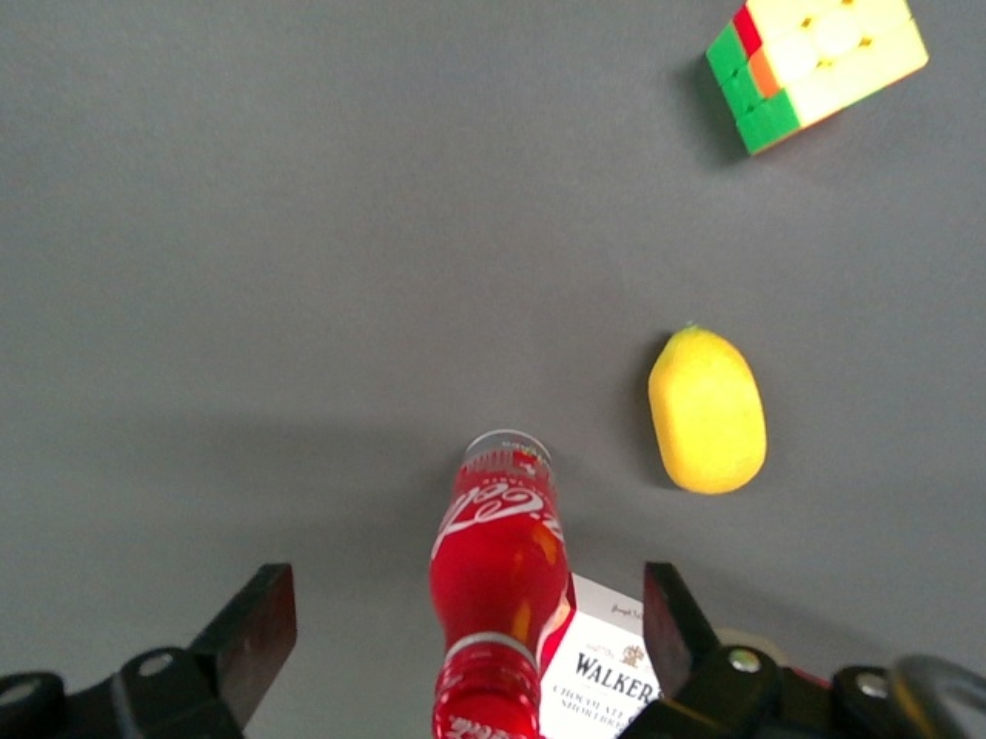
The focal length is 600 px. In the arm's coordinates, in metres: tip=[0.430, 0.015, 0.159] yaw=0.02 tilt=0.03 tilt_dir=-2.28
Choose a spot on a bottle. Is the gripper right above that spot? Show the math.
Bottle: at (503, 595)
Spot straight below the gripper: (489, 422)
Offset right in the image ≈ 0.010 m
Offset up in the image ≈ -0.021 m
Image right, in the arm's axes = (cos(yaw), sin(yaw)) = (cos(0.02), sin(0.02)) = (1.000, 0.020)
Image up, in the arm's axes = (-sin(yaw), cos(yaw)) = (-0.020, 1.000)
Move = offset right × image right + offset up × image up = 0.010 × (1.000, 0.020) + (-0.021) × (-0.020, 1.000) = (0.010, -0.021) m
Goal = tip + move = (0.430, 0.015) + (0.010, -0.021) = (0.440, -0.006) m
Length of the move = √(0.010² + (-0.021)²) = 0.023 m
Lined up (within 0.02 m)? 0.023 ≥ 0.02, so no
